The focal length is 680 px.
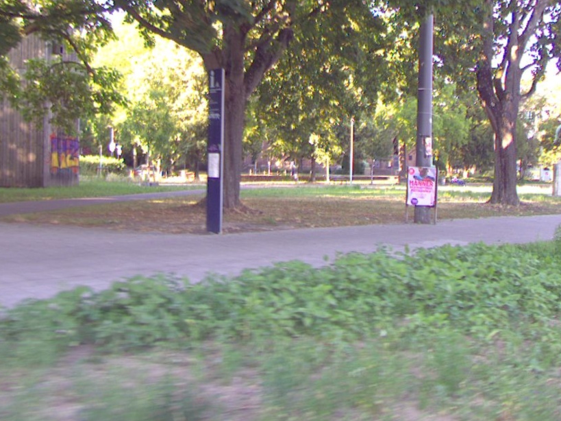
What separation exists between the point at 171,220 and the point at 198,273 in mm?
5869

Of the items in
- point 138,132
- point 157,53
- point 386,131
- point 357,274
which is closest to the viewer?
point 357,274

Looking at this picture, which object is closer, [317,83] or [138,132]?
[317,83]

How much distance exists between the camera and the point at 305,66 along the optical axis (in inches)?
892

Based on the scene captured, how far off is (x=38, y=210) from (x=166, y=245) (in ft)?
21.0

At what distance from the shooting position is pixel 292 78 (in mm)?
24615

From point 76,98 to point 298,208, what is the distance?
11.2 meters

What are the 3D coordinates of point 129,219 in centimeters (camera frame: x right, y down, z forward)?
(-300, 15, 1340)

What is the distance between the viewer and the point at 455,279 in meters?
7.76

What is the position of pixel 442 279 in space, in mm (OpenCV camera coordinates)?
(1637, 665, 7006)

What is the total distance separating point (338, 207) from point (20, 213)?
353 inches

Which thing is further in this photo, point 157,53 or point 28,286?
point 157,53

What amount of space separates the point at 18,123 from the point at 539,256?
23.3 meters

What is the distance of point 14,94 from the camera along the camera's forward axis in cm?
2257

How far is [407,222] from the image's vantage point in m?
15.0

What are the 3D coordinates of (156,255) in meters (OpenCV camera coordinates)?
(-1.68, 0.58, 9.16)

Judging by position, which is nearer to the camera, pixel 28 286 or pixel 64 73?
pixel 28 286

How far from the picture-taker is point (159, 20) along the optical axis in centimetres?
952

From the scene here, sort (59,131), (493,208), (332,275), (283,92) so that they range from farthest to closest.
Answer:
(59,131) → (283,92) → (493,208) → (332,275)

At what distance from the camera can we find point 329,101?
23751mm

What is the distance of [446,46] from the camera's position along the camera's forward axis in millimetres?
21034

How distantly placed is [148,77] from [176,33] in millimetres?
36250

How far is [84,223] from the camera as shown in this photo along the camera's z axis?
12567 millimetres
